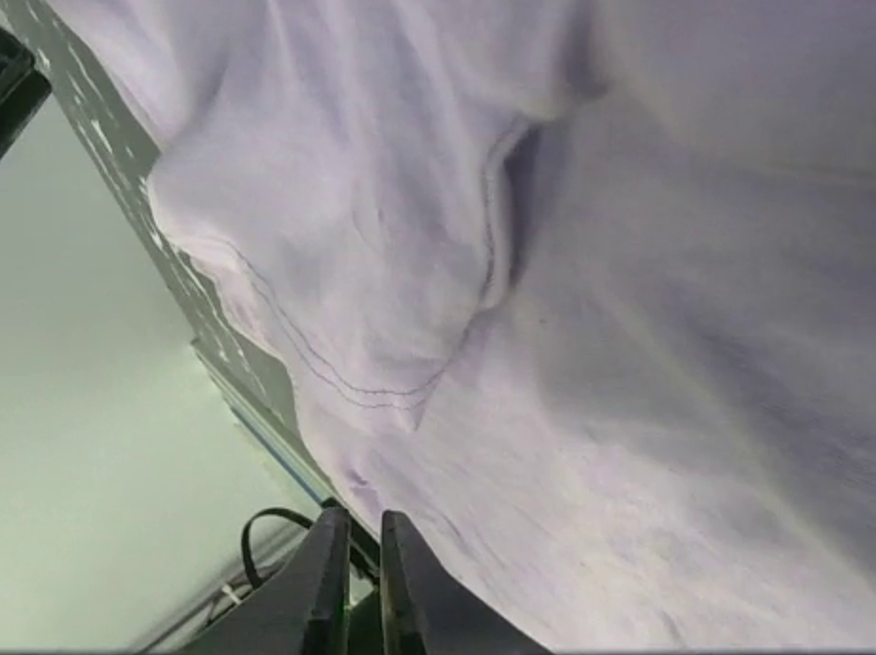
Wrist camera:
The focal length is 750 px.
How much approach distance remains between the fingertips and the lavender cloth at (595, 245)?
Around 1.1 cm to go.
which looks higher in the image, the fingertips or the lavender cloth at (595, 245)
In the image, the lavender cloth at (595, 245) appears higher than the fingertips.
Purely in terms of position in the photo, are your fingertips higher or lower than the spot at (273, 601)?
In the photo, the fingertips appear higher than the spot at (273, 601).
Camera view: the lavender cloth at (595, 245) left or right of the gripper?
My answer: right.
